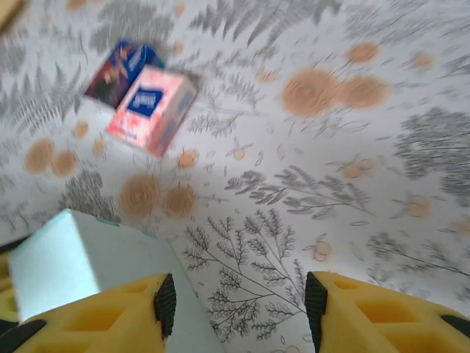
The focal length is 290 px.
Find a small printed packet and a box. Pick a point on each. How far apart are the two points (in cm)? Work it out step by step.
Small printed packet: at (129, 56), depth ≈ 28.0 cm
Box: at (147, 118), depth ≈ 24.6 cm
Offset across the image ≈ 7.3 cm
Depth offset = 28.0 - 24.6 = 3.4 cm
Total distance = √(offset across the image² + depth offset²) = √(7.3² + 3.4²) = 8.1 cm
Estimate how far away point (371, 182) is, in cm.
20.3
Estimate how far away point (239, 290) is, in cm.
20.4
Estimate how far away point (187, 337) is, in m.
0.164
